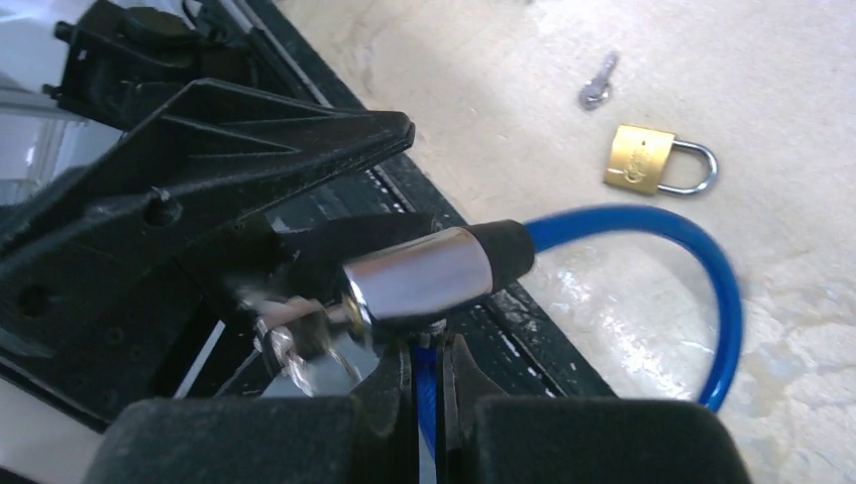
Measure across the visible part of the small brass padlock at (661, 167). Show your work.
Actual size ~ 3.3 cm
Opposite edges: (657, 191), (669, 133)
Size in the image = sqrt((669 - 657)**2 + (191 - 133)**2) = 59 px
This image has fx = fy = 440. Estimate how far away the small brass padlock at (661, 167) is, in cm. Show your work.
Depth = focal length * actual size / size in the image = 440 * 3.3 / 59 = 24.6 cm
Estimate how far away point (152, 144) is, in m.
0.135
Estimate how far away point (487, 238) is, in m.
0.124
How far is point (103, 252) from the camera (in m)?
0.111
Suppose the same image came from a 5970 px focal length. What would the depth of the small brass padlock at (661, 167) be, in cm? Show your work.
Depth = focal length * actual size / size in the image = 5970 * 3.3 / 59 = 333.9 cm
